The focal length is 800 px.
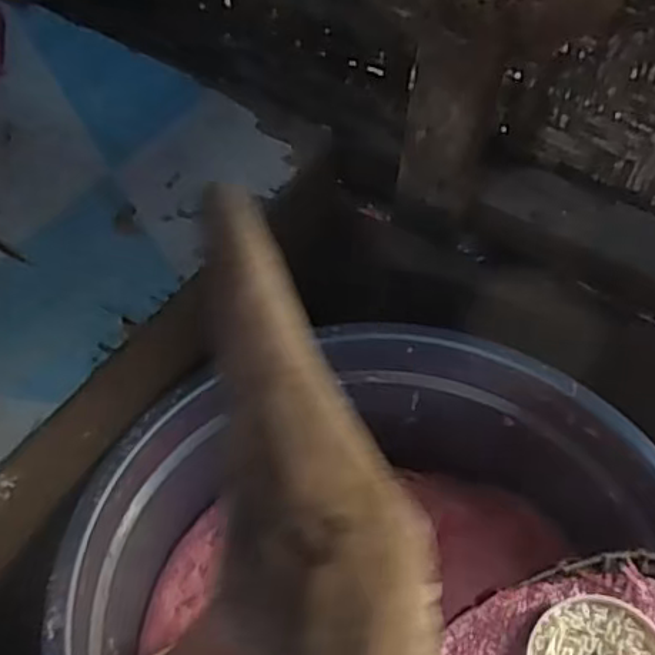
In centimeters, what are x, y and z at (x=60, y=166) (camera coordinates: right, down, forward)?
(-18.8, -11.2, 58.4)

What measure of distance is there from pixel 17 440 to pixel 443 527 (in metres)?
0.323

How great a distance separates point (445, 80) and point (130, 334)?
30.5cm

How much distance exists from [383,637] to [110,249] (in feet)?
1.241

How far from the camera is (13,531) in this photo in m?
0.457

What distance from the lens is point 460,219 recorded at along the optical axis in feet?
2.345

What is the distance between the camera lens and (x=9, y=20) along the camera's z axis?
69.2 centimetres

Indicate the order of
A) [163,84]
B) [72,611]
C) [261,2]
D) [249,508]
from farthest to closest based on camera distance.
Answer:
[261,2] → [163,84] → [72,611] → [249,508]

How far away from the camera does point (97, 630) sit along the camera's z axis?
0.482 m

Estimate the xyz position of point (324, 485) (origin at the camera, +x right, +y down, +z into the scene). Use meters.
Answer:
(-0.001, 0.052, 0.255)

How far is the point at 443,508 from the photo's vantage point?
2.015 feet

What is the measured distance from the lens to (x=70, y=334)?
495mm

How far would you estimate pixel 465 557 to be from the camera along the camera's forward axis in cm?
59.1

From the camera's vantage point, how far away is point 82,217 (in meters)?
0.555

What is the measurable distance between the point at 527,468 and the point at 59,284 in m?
0.365

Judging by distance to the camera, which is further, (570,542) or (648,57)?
(648,57)

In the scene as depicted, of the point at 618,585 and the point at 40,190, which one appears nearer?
the point at 618,585

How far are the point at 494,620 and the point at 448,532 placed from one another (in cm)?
16.1

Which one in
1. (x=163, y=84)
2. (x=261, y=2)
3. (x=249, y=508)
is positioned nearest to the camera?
(x=249, y=508)

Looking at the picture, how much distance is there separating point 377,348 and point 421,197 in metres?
0.156

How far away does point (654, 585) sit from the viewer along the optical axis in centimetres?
46.5

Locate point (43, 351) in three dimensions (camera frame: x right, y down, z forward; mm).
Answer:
(-173, 16, 489)

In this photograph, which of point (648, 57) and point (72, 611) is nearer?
point (72, 611)
